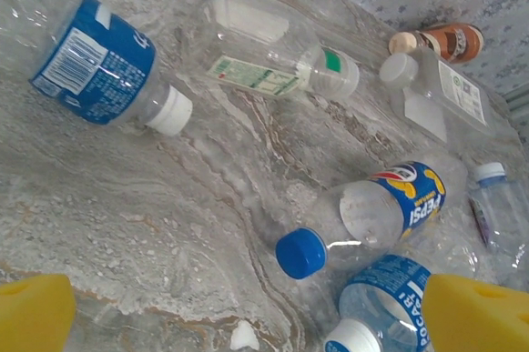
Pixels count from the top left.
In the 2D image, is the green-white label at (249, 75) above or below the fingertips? above
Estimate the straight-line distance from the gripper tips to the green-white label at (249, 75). 20.9 cm
